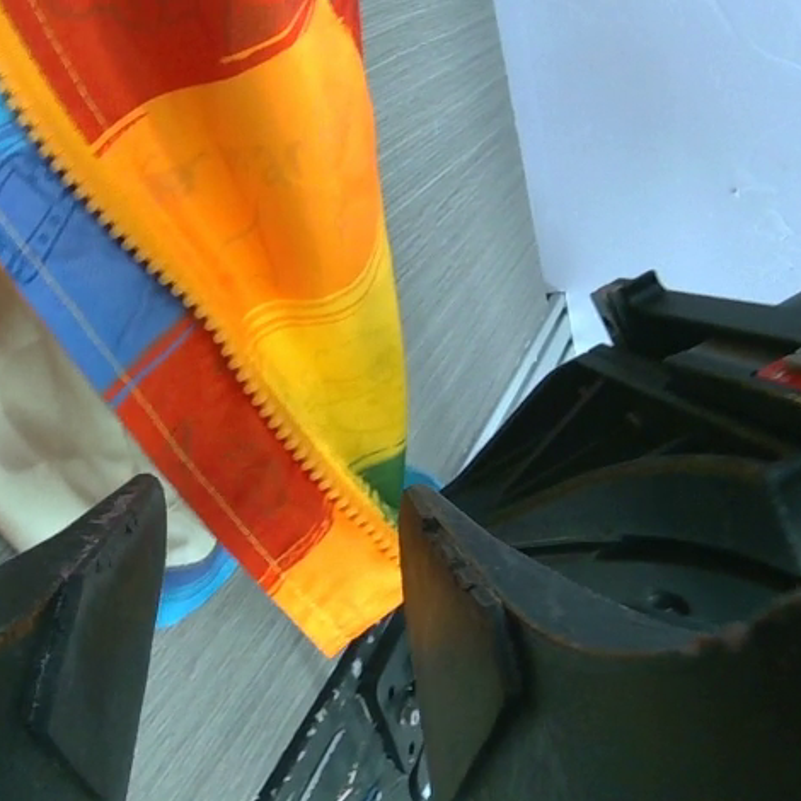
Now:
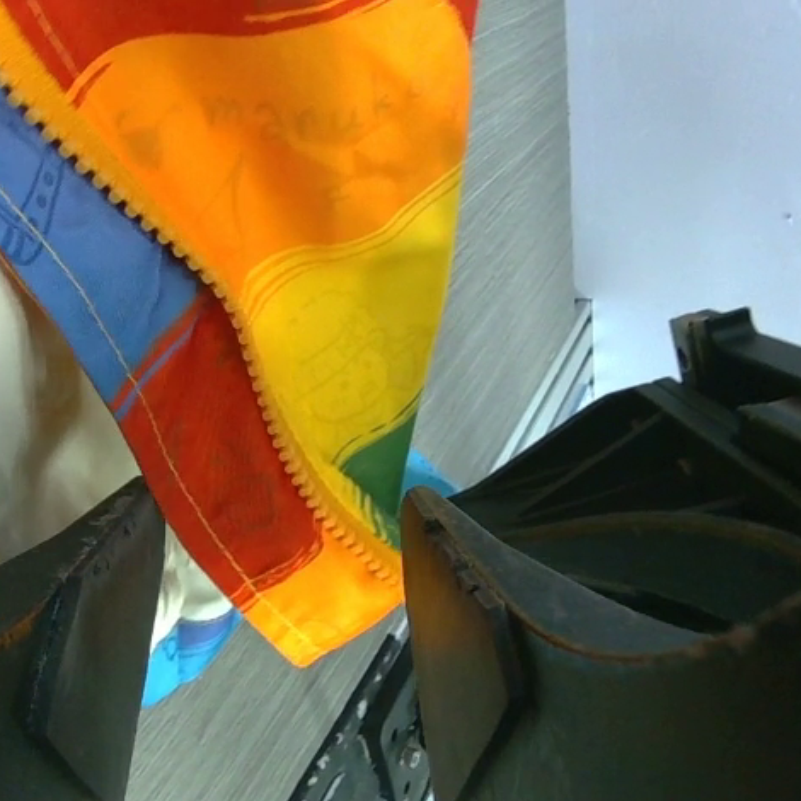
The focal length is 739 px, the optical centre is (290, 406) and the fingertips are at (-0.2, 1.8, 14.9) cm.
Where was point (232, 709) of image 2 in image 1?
[221, 649]
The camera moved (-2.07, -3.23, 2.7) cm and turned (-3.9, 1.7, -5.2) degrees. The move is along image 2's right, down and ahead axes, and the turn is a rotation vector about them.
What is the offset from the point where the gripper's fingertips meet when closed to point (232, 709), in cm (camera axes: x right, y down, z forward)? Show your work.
Same point in image 1: (221, 649)
Lens distortion: small
Corrected for the turn = (221, 649) rotated by (3.9, -1.7, 5.2) degrees = (181, 587)
Parallax in y = 587 - 709 = -122 px
Pixels from centre = 587 - 406 = 181 px
Depth = (focal length * move down - pixels from centre * move ahead) / parallax = (739 * (-3.23) - 181 * 2.7) / (-122) = (-2386.97 - 488.7) / (-122) = -2875.67 / (-122) = 23.6 cm
Right of the camera = (x - centre x) * depth / focal length = (232 - 290) * 23.6 / 739 = -1.9 cm
Down from the camera = (y - centre y) * depth / focal length = (709 - 406) * 23.6 / 739 = 9.7 cm
Offset = (right, down, depth) - fingertips = (-1.9, 9.7, 23.6) - (-0.2, 1.8, 14.9) = (-1.7, 7.9, 8.7) cm
Between the fingers? no
